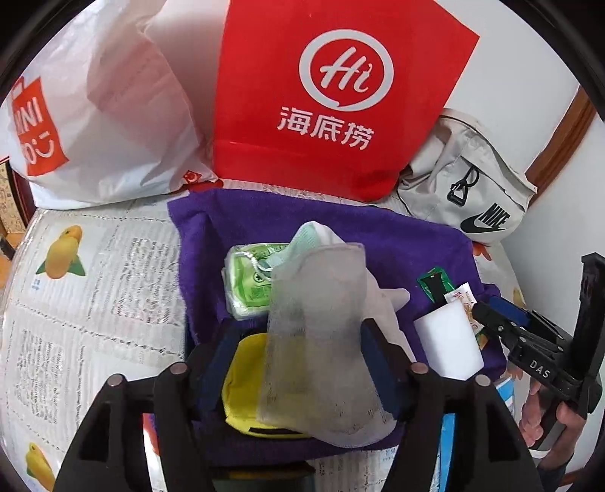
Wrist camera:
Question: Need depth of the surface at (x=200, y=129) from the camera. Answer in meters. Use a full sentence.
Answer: In this image, the depth of the surface at (x=200, y=129) is roughly 0.215 metres.

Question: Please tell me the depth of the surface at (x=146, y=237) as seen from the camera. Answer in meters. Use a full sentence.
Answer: In this image, the depth of the surface at (x=146, y=237) is roughly 0.187 metres.

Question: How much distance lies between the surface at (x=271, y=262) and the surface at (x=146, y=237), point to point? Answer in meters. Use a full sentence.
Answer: The surface at (x=271, y=262) and the surface at (x=146, y=237) sit about 0.128 metres from each other.

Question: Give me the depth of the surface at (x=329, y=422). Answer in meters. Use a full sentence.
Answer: From the viewpoint of this photo, the surface at (x=329, y=422) is 0.109 metres away.

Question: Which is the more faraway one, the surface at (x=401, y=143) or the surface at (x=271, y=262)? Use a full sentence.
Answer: For the surface at (x=401, y=143) versus the surface at (x=271, y=262), the deeper object is the surface at (x=401, y=143).

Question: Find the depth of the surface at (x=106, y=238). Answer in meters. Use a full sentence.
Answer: The range from the camera to the surface at (x=106, y=238) is 0.172 metres.

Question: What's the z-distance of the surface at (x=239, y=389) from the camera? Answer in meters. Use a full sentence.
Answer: Looking through the camera, the surface at (x=239, y=389) is about 0.122 metres away.

